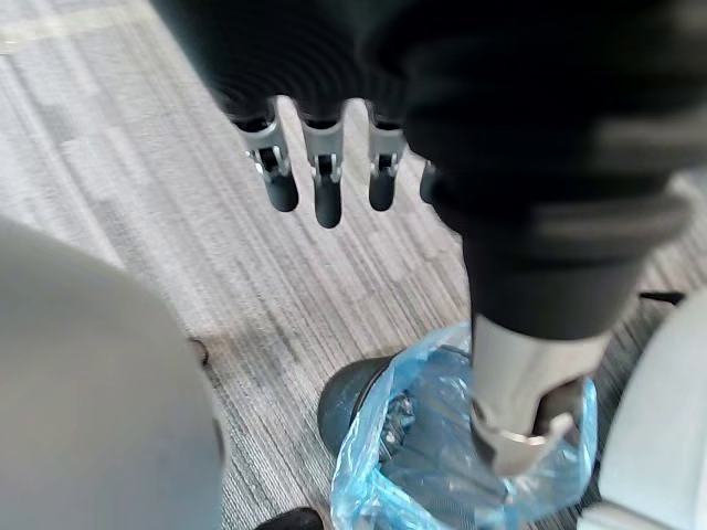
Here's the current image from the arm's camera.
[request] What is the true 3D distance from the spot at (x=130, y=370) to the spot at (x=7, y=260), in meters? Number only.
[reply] 0.054
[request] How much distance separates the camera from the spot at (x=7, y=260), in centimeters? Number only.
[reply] 11.0
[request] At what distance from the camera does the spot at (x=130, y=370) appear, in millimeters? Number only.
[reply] 121
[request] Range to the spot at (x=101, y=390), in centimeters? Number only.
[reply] 10.8
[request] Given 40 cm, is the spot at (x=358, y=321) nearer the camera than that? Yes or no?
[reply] No
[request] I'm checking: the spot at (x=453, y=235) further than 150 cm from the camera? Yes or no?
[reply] No
